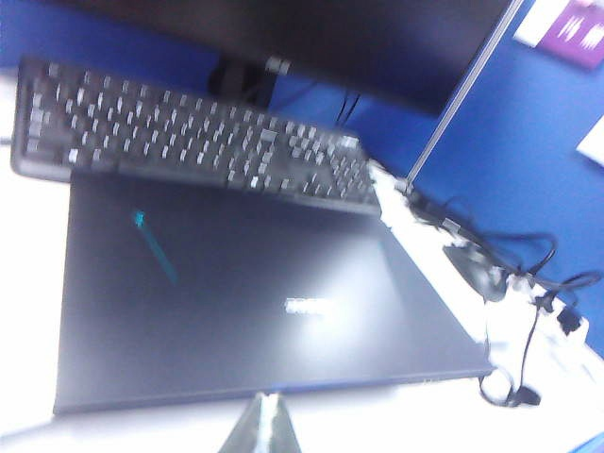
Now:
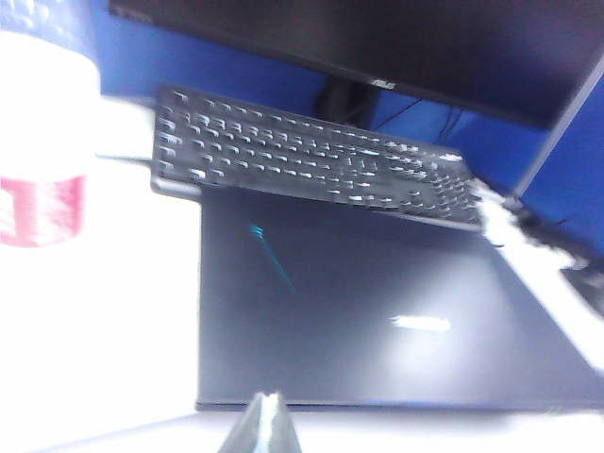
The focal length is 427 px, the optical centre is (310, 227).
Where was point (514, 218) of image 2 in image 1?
[405, 200]
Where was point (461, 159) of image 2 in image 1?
[358, 141]
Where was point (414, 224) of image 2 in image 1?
[310, 209]
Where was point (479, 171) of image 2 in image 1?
[375, 154]
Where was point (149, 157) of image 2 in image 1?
[9, 135]
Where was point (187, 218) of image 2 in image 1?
[54, 204]
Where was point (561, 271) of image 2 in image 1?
[444, 248]
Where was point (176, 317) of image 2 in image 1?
[37, 319]
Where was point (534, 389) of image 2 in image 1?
[415, 361]
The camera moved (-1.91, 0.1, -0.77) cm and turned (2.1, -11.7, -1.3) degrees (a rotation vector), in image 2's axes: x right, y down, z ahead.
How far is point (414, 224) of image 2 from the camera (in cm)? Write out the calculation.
Match in image 1: (310, 209)
Lens distortion: small
With the camera's turn undone = (310, 209) rotated by (-2.1, 11.7, 1.3) degrees = (399, 226)
Disparity in x = 399 − 414 = -15 px
Pixels from centre = 399 − 310 = 89 px
Depth = (focal length × move right − pixels from centre × move ahead) ÷ disparity = (427 × (-1.91) − 89 × (-0.77)) ÷ (-15) = (-815.57 − (-68.53)) ÷ (-15) = -747.04 ÷ (-15) = 49.8 cm
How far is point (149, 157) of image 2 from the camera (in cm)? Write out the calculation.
Match in image 1: (9, 135)
Lens distortion: small
With the camera's turn undone = (9, 135) rotated by (-2.1, 11.7, 1.3) degrees = (128, 155)
Disparity in x = 128 − 149 = -21 px
Pixels from centre = 128 − 310 = -182 px
Depth = (focal length × move right − pixels from centre × move ahead) ÷ disparity = (427 × (-1.91) − (-182) × (-0.77)) ÷ (-21) = (-815.57 − 140.14) ÷ (-21) = -955.71 ÷ (-21) = 45.5 cm
